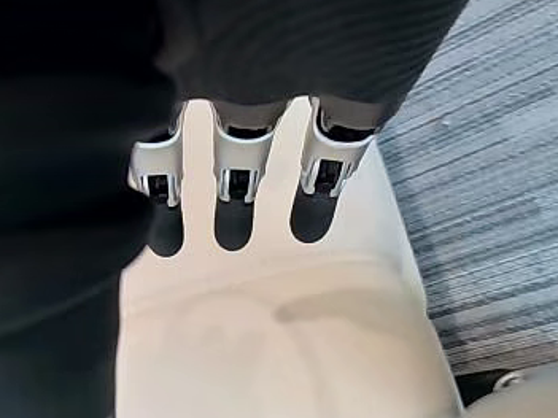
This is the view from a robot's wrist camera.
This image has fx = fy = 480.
### Using depth, how far is the surface at <105, 409> from the surface at <279, 78> (centimetres)? A rough figure will do. Digits only.
6

### What distance separates the surface at <279, 78> from the camera (centimetres)? A rough figure will do. Digits only.
9

### Range to the surface at <105, 409> (centimetres)? A rough figure will do. Digits only.
6

### How do the surface at <345, 348> and the surface at <476, 183> compare, which is closer to the camera?
surface at <345, 348>

### I'd like to know the distance between the surface at <514, 224> and the surface at <476, 183>. (in centimetres) A rough figure will do. Digits only.
7

### Quick one: the surface at <514, 224> nearer the lens than the surface at <183, 38>? Yes or no?
No

### i need the depth for the surface at <323, 127>
(in centimetres) A rough figure will do. Digits only.
14

